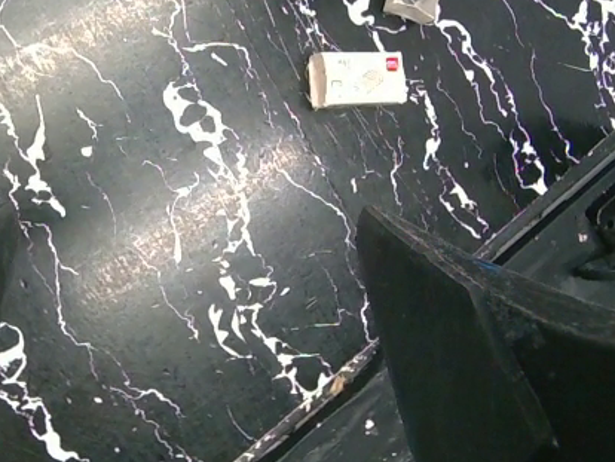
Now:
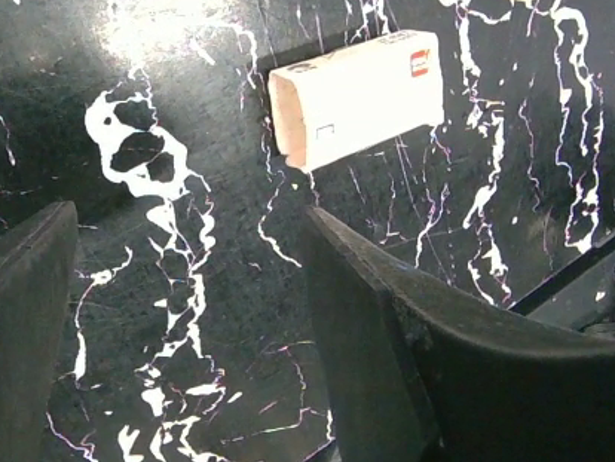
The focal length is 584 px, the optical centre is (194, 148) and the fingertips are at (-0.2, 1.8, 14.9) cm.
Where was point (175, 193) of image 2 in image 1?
[218, 139]
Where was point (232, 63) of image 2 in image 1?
[236, 64]
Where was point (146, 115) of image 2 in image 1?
[194, 94]
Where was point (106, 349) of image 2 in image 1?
[192, 242]
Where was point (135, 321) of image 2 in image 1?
[207, 223]
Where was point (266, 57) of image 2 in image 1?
[255, 60]
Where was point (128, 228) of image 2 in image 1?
[194, 161]
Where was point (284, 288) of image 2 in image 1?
[300, 207]
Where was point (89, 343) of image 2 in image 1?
[181, 237]
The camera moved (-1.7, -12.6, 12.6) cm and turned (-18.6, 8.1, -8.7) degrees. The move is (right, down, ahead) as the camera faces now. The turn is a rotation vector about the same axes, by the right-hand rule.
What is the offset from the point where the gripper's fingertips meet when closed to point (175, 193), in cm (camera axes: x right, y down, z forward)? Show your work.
Match in image 1: (218, 139)
Lens distortion: small
Corrected for the turn = (218, 139) rotated by (18.6, -8.1, 8.7) degrees = (150, -61)
Disparity in y = -61 - 193 = -254 px
Pixels from centre = -61 - 148 = -209 px
Depth = (focal length * move down - pixels from centre * move ahead) / disparity = (584 * (-12.6) - (-209) * 12.6) / (-254) = (-7358.4 - (-2633.4)) / (-254) = -4725 / (-254) = 18.6 cm
Right of the camera = (x - centre x) * depth / focal length = (175 - 194) * 18.6 / 584 = -0.6 cm
Down from the camera = (y - centre y) * depth / focal length = (193 - 148) * 18.6 / 584 = 1.4 cm
From the fingertips = (right, down, depth) - fingertips = (-0.6, 1.4, 18.6) - (-0.2, 1.8, 14.9) = (-0.4, -0.4, 3.7) cm
Is that point where the fingertips would close? no
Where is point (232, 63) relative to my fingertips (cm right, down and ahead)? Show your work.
Match in image 1: (236, 64)
Lens distortion: small
Corrected for the turn = (236, 64) rotated by (18.6, -8.1, 8.7) degrees = (182, -144)
Disparity in y = -144 - 63 = -207 px
Pixels from centre = -144 - 148 = -292 px
Depth = (focal length * move down - pixels from centre * move ahead) / disparity = (584 * (-12.6) - (-292) * 12.6) / (-207) = (-7358.4 - (-3679.2)) / (-207) = -3679.2 / (-207) = 17.8 cm
Right of the camera = (x - centre x) * depth / focal length = (232 - 194) * 17.8 / 584 = 1.2 cm
Down from the camera = (y - centre y) * depth / focal length = (63 - 148) * 17.8 / 584 = -2.6 cm
From the fingertips = (right, down, depth) - fingertips = (1.2, -2.6, 17.8) - (-0.2, 1.8, 14.9) = (1.4, -4.4, 2.9) cm
Is that point where the fingertips would close? no
